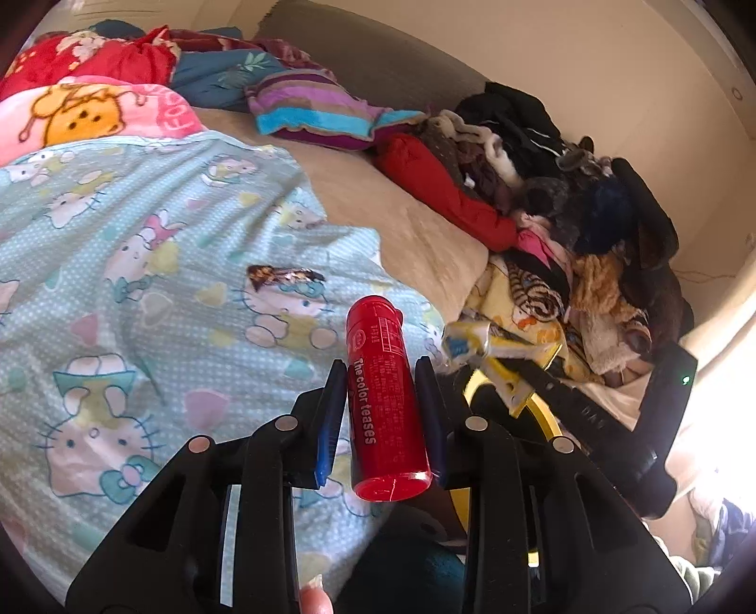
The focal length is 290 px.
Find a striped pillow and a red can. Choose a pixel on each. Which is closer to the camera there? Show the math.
Striped pillow: pixel (322, 114), depth ≈ 59.2 cm
Red can: pixel (383, 402), depth ≈ 9.5 cm
Comparison: 9.5 < 59.2
Answer: red can
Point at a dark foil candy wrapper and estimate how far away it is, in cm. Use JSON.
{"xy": [284, 274], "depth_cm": 29.3}
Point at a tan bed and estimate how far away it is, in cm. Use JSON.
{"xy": [392, 213], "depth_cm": 61.0}
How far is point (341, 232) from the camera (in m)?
0.360
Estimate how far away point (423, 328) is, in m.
0.364
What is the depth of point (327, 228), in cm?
36.1
